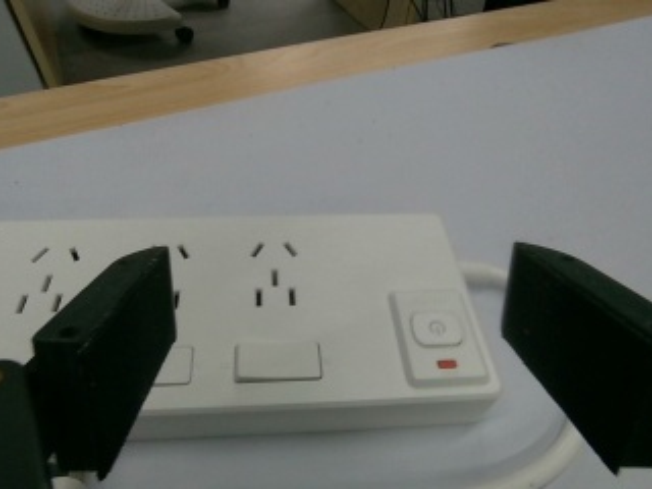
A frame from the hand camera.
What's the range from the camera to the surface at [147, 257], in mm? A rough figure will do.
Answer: 91 millimeters.
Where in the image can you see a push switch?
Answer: [432, 337]
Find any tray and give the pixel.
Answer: I don't see any tray in this image.
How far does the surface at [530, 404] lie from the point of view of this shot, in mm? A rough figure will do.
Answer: 176 millimeters.
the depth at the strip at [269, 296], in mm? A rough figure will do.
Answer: 168 millimeters.
